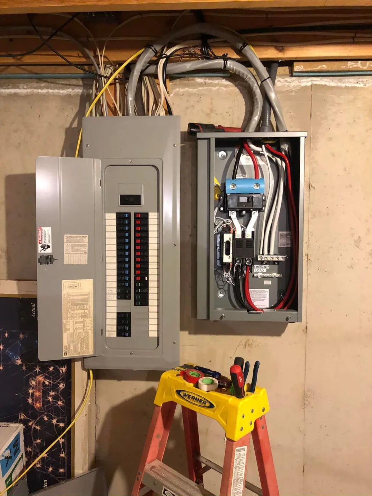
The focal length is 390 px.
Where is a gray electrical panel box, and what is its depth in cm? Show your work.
Position in the image: (111, 245)
Endpoints: (103, 368), (119, 118)
Span in the image = √((119 - 103)² + (368 - 118)²) = 251 px
Physical span ≈ 97.2 cm
Distance = focal length · physical span / span in the image = 390 · 97.2 / 251 = 151.0 cm
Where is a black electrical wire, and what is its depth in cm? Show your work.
Position in the image: (64, 57)
Endpoints: (28, 17), (122, 80)
Span in the image = √((122 - 28)² + (80 - 17)²) = 113 px
Physical span ≈ 45.9 cm
Distance = focal length · physical span / span in the image = 390 · 45.9 / 113 = 158.4 cm
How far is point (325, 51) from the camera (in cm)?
158.5
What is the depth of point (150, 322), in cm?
154.9
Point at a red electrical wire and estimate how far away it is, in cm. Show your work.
Position in the image: (292, 231)
Endpoints: (283, 153), (291, 302)
Span in the image = √((291 - 283)² + (302 - 153)²) = 149 px
Physical span ≈ 59.3 cm
Distance = focal length · physical span / span in the image = 390 · 59.3 / 149 = 155.2 cm
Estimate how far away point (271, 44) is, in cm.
159.4
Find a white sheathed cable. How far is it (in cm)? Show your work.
Position in the image: (267, 198)
Endpoints: (261, 254), (264, 146)
Span in the image = √((264 - 261)² + (254 - 146)²) = 108 px
Physical span ≈ 43.3 cm
Distance = focal length · physical span / span in the image = 390 · 43.3 / 108 = 156.4 cm
